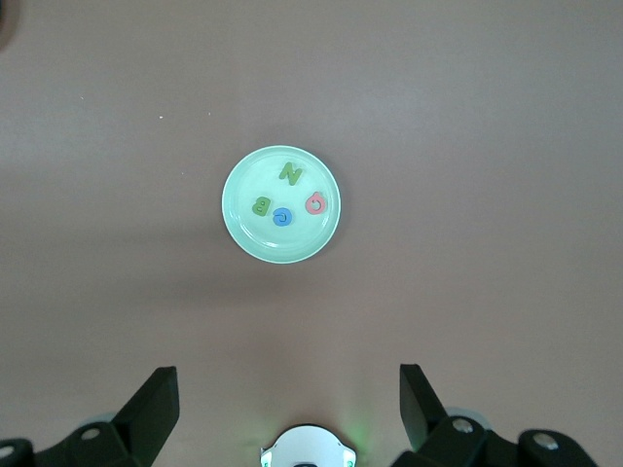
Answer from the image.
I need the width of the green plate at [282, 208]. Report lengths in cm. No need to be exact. 20 cm or so.
